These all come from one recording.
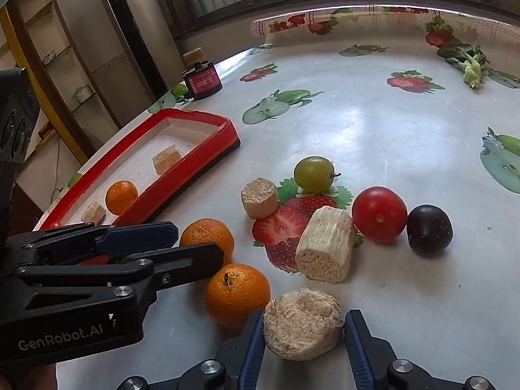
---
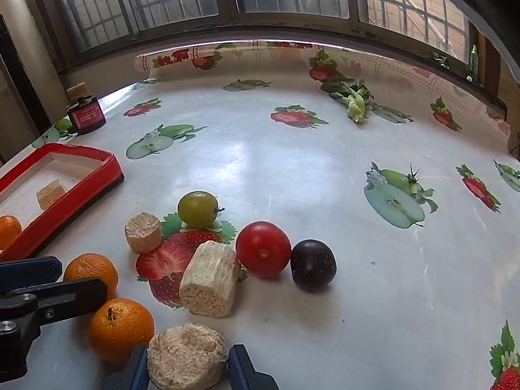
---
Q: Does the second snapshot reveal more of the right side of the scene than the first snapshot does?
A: Yes
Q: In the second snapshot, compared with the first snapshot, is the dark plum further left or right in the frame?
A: Left
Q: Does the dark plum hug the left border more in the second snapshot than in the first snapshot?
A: Yes
